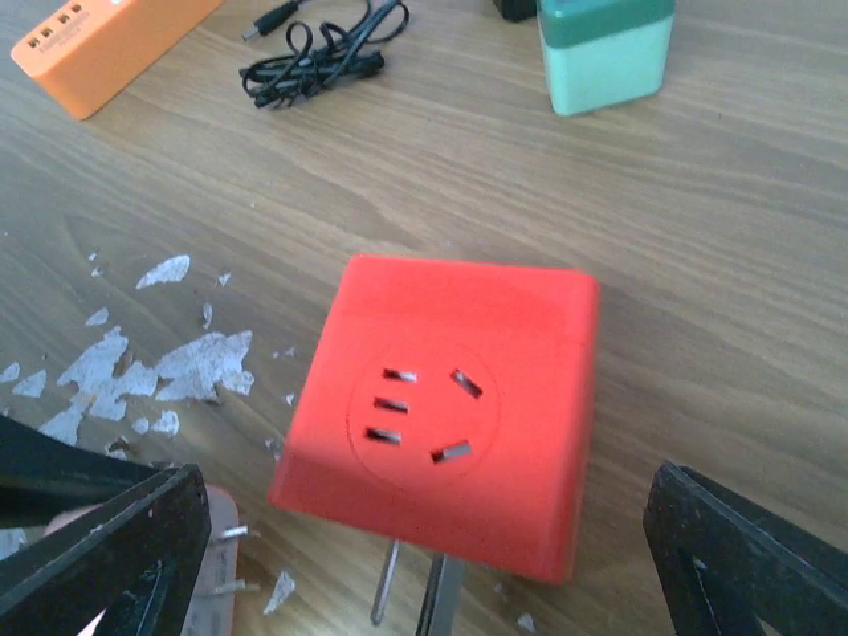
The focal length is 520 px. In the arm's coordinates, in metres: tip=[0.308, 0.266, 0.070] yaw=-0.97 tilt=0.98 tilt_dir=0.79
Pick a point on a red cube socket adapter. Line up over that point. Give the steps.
Red cube socket adapter: pixel (440, 431)
Spot straight below the gripper: (428, 498)
Gap right in the image ≈ 0.002 m
Gap up in the image ≈ 0.012 m
Image right, in the arm's axes = (cos(yaw), sin(yaw)) = (cos(-0.97), sin(-0.97)) = (0.565, -0.825)
Image up, in the arm's axes = (-sin(yaw), cos(yaw)) = (0.825, 0.565)
Move = gap right · image right + gap up · image up = 0.002 · (0.565, -0.825) + 0.012 · (0.825, 0.565) = (0.011, 0.005) m
Target = tip + move = (0.308, 0.266) + (0.011, 0.005) = (0.319, 0.271) m
Distance to move = √(0.011² + 0.005²) = 0.012 m
Already lined up (within 0.02 m)? 0.012 < 0.02, so yes
